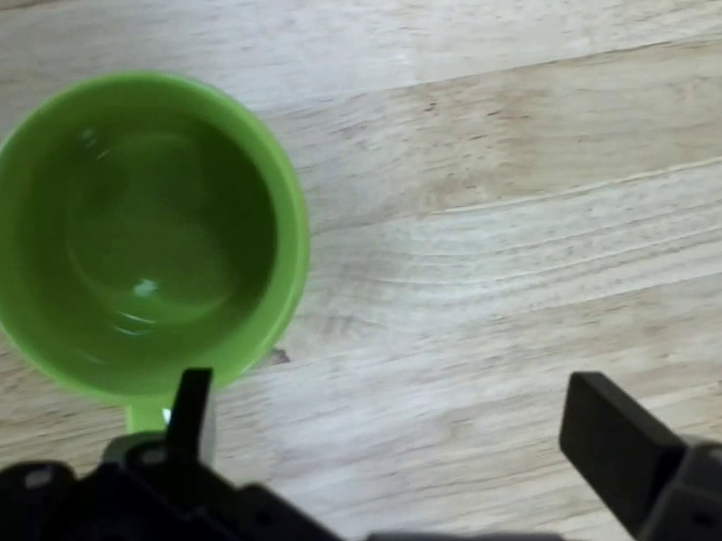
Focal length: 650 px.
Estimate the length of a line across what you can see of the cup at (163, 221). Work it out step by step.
Real span: about 8.5 cm
Edges: (8, 335), (275, 141)
Span in pixels = sqrt((275 - 8)^2 + (335 - 141)^2) = 330 px
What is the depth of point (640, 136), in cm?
27.7
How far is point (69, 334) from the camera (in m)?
0.205
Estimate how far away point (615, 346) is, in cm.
29.4
